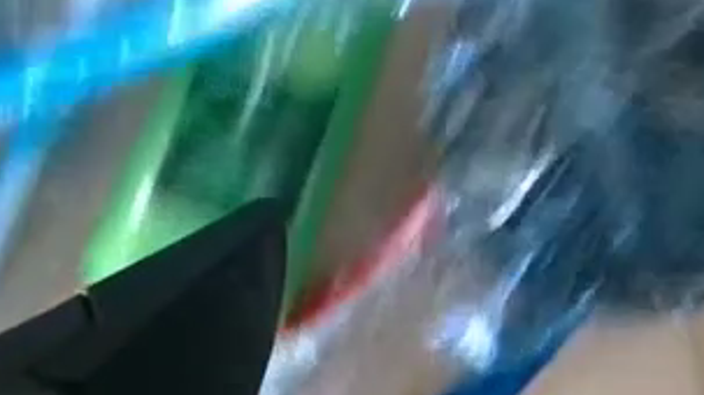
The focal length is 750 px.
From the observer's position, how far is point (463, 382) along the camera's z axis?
0.17 metres

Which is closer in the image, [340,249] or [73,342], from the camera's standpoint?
[73,342]

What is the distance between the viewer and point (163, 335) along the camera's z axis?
0.07m

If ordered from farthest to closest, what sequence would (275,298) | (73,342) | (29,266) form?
1. (29,266)
2. (275,298)
3. (73,342)

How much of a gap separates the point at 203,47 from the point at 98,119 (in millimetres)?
33

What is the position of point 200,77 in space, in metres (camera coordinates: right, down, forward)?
(-0.028, -0.023, 0.145)

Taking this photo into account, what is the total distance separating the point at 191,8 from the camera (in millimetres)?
143

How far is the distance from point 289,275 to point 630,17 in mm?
96

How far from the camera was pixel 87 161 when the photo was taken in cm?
16.3

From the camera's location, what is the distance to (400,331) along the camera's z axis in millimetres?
169

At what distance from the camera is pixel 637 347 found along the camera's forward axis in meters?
0.18

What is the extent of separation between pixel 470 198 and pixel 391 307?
3.0 cm

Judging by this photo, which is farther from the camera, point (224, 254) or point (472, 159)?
point (472, 159)

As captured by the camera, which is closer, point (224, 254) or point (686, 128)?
point (224, 254)

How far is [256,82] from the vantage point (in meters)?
0.15

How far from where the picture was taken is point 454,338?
0.557ft

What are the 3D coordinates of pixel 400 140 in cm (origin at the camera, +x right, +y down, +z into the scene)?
(1.1, -1.3, 17.1)

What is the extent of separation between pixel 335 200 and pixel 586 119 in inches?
2.30

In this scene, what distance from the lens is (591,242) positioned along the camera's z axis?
0.541 ft

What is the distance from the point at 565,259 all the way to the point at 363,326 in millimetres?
47

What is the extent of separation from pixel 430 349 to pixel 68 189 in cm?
8.3

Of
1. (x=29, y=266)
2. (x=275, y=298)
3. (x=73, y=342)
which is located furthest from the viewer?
(x=29, y=266)

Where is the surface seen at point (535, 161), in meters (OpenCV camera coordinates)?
(0.040, -0.008, 0.163)
